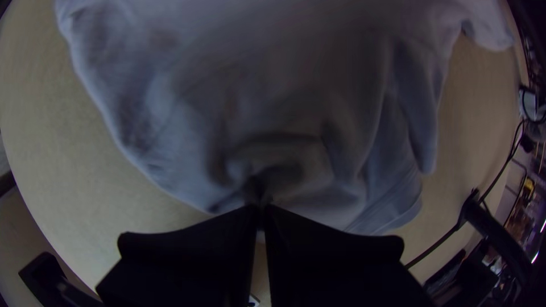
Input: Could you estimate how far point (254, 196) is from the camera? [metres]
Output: I'd say 0.111 m.
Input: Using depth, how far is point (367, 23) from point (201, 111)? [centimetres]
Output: Just about 10.8 cm.
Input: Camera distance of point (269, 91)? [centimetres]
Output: The camera is 9.5 cm from point (269, 91).
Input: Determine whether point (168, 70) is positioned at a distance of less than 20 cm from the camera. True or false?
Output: true
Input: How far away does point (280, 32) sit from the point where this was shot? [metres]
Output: Estimated at 0.085 m.
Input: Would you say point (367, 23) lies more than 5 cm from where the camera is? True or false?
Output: true
